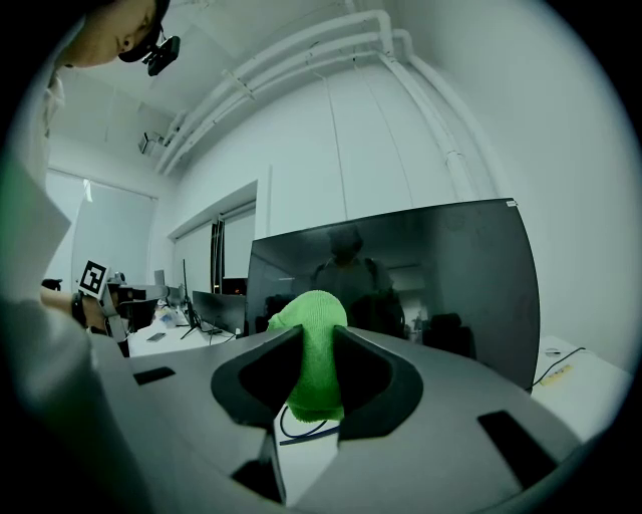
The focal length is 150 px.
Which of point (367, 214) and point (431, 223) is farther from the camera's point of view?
point (367, 214)

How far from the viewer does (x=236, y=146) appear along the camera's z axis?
1.19 metres

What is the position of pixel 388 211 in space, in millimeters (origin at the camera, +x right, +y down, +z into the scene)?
(302, -193, 634)

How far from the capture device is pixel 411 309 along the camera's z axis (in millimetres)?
209

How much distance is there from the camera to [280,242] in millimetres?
353

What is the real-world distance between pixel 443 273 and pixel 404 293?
70 mm

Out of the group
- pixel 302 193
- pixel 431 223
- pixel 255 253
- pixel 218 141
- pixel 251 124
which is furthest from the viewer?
pixel 218 141

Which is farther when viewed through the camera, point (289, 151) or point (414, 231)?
point (289, 151)

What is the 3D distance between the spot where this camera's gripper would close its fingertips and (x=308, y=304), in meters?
0.02

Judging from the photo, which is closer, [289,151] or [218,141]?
[289,151]

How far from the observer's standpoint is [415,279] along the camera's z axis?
0.22 m

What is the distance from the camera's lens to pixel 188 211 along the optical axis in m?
1.45

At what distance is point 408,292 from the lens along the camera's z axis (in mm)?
218

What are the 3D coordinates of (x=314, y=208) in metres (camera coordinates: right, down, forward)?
(-0.034, -0.242, 0.777)

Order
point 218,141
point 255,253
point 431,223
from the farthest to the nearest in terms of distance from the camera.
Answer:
point 218,141
point 255,253
point 431,223

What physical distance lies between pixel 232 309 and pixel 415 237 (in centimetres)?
96.3

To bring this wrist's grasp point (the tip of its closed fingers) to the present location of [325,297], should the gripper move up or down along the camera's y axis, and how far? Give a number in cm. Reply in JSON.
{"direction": "up", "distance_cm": 2.1}

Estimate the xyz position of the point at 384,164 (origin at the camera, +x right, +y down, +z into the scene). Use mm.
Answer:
(313, -445, 654)

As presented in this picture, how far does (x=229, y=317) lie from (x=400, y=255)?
3.234 ft

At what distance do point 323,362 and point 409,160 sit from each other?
85.3 centimetres

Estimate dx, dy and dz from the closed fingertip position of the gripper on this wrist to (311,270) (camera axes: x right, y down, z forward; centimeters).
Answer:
(-1.2, -2.1, 19.4)

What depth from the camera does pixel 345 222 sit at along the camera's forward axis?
29.5cm

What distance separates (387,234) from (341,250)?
0.09 meters

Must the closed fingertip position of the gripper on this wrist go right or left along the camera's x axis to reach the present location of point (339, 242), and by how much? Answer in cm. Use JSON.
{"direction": "right", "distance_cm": 4.3}

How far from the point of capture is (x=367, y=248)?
264mm

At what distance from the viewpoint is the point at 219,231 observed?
53.60 inches

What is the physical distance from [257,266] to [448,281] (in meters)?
0.40
